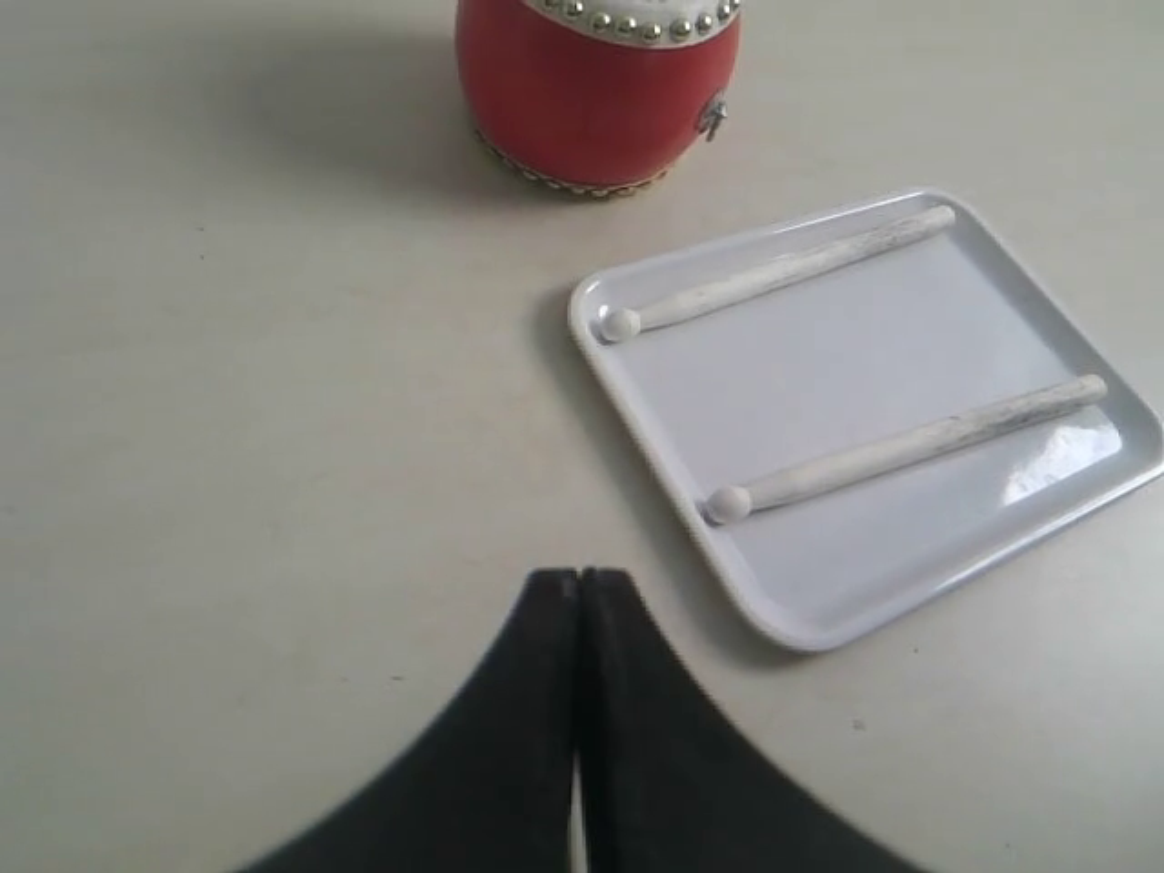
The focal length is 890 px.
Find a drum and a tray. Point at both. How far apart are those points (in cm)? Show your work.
Drum: pixel (588, 91), depth ~ 39.9 cm
Tray: pixel (935, 328), depth ~ 46.2 cm
Offset across the image ~ 20.5 cm
Depth offset = 46.2 - 39.9 = 6.3 cm
Distance = sqrt(offset across the image**2 + depth offset**2) = sqrt(20.5**2 + 6.3**2) = 21.4 cm
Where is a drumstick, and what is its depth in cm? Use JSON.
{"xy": [846, 468], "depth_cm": 39.9}
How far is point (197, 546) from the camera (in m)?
0.322
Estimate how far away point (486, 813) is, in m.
0.065
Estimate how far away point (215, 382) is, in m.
0.360
